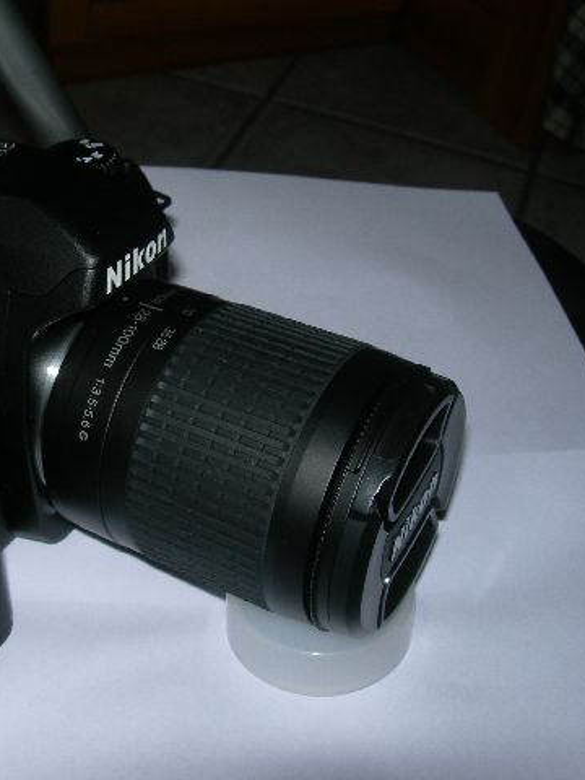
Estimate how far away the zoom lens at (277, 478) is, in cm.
28.1
